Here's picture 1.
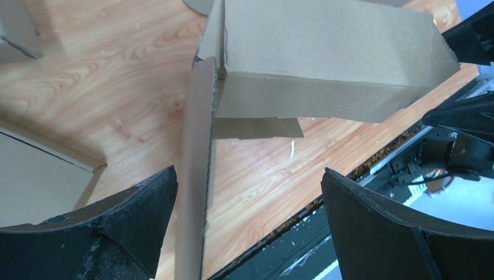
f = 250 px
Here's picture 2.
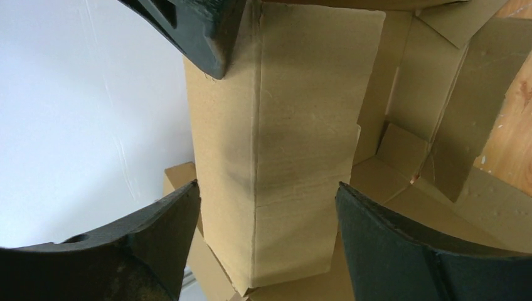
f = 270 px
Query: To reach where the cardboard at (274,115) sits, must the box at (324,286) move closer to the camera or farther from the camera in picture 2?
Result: closer
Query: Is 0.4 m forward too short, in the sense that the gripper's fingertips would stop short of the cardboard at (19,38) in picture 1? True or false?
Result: false
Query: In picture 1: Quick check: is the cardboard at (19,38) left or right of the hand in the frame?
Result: left
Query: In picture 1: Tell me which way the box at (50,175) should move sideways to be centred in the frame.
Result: right
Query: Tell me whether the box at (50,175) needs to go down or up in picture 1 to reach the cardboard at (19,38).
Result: up
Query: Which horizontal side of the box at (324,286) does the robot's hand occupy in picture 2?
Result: left
